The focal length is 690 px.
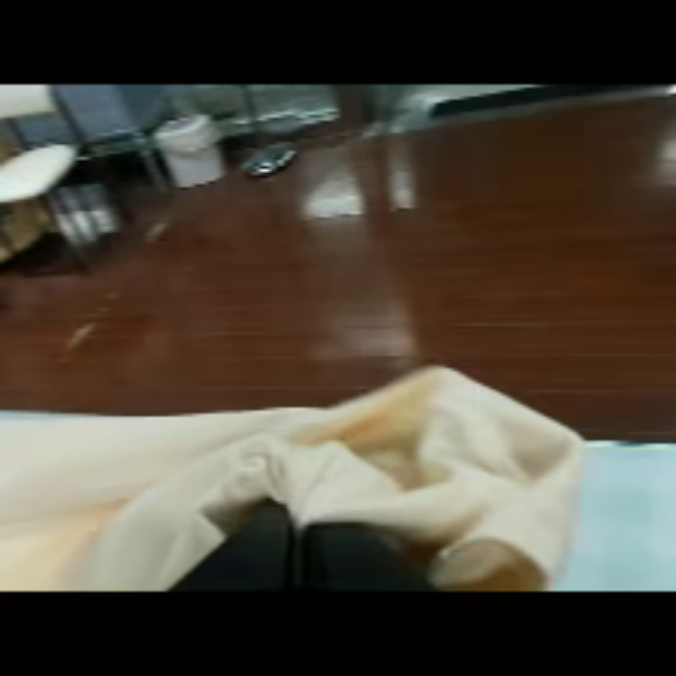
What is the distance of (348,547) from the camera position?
153 millimetres

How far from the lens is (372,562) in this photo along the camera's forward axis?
14.4 cm

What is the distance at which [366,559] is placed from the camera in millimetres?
145

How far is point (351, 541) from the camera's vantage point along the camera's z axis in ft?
0.514

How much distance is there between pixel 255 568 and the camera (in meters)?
0.141

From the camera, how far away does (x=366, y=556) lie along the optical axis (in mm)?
148

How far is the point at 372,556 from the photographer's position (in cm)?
14.8
